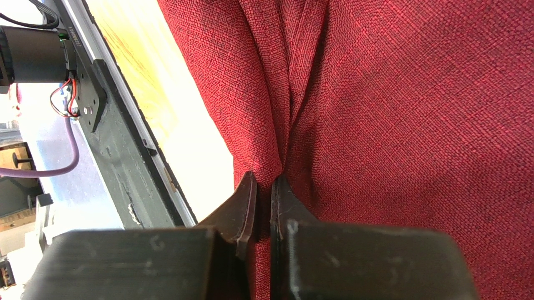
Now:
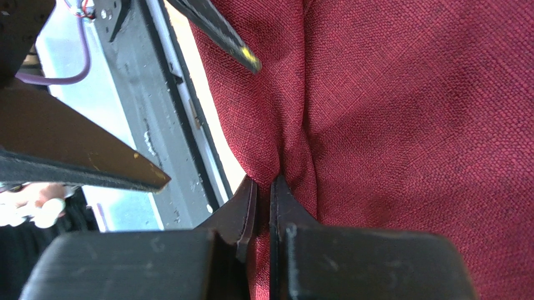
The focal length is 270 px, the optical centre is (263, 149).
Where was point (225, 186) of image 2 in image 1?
hidden
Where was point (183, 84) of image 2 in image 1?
[157, 155]
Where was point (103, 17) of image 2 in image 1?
[85, 113]
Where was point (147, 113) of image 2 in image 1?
[129, 187]
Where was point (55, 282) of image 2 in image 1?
on the gripper
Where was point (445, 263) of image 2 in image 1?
on the gripper
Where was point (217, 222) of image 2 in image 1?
on the gripper
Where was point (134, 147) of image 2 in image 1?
[121, 223]
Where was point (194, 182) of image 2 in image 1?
hidden
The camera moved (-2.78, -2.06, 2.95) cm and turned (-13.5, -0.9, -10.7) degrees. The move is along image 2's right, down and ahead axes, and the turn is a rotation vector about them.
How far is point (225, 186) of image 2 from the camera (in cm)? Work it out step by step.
Same point in image 1: hidden, so can't triangulate
Depth: about 23.3 cm
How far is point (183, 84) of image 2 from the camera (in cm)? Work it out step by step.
Same point in image 1: (157, 155)
Lens distortion: small
Without the rotation = (157, 155) rotated by (13.5, 0.9, 10.7) degrees = (165, 71)
Disparity in x = 165 - 183 = -18 px
Pixels from centre = 165 - 263 = -98 px
Depth = (focal length * move right - pixels from centre * move ahead) / disparity = (270 * (-2.78) - (-98) * 2.95) / (-18) = (-750.6 - (-289.1)) / (-18) = -461.5 / (-18) = 25.6 cm
